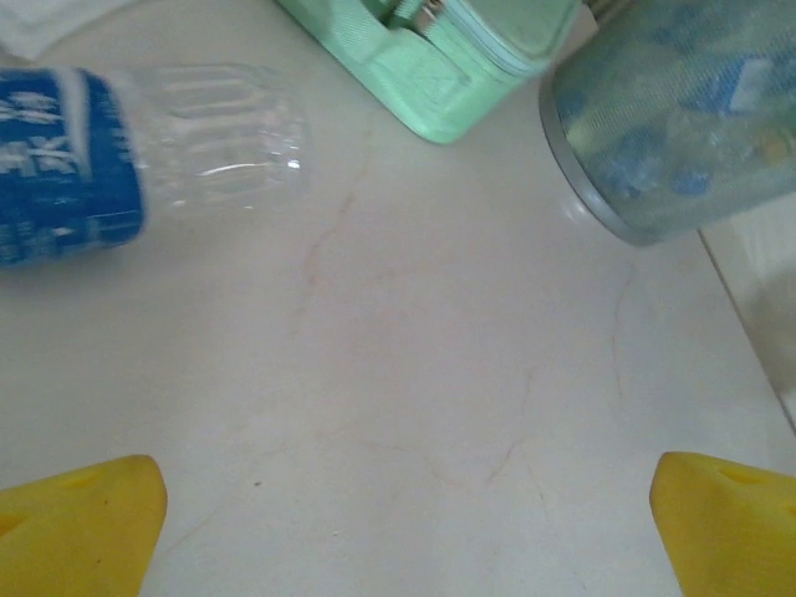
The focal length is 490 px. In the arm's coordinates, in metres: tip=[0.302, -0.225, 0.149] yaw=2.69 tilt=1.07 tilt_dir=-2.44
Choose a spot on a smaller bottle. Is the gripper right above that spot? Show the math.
Smaller bottle: at (106, 154)
Where the gripper would land: (208, 518)
Gap right in the image: about -0.068 m
Gap up in the image: about 0.101 m
Image right, in the arm's axes = (cos(yaw), sin(yaw)) = (cos(2.69), sin(2.69)) = (-0.900, 0.436)
Image up, in the arm's axes = (-sin(yaw), cos(yaw)) = (-0.436, -0.900)
Move = gap right * image right + gap up * image up = -0.068 * (-0.900, 0.436) + 0.101 * (-0.436, -0.900) = (0.017, -0.121) m
New position = tip + move = (0.302, -0.225) + (0.017, -0.121) = (0.319, -0.346) m
Length of the move = sqrt(0.017^2 + (-0.121)^2) = 0.122 m
Lined up (within 0.02 m)? 0.122 >= 0.02, so no
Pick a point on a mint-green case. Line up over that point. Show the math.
Mint-green case: at (440, 61)
Where the gripper would land: (208, 518)
Gap right in the image: about 0.077 m
Gap up in the image: about 0.254 m
Image right, in the arm's axes = (cos(yaw), sin(yaw)) = (cos(2.69), sin(2.69)) = (-0.900, 0.436)
Image up, in the arm's axes = (-sin(yaw), cos(yaw)) = (-0.436, -0.900)
Move = gap right * image right + gap up * image up = 0.077 * (-0.900, 0.436) + 0.254 * (-0.436, -0.900) = (-0.180, -0.195) m
New position = tip + move = (0.302, -0.225) + (-0.180, -0.195) = (0.122, -0.420) m
Length of the move = sqrt((-0.180)^2 + (-0.195)^2) = 0.265 m
Lined up to begin with (within 0.02 m)? 0.265 >= 0.02, so no
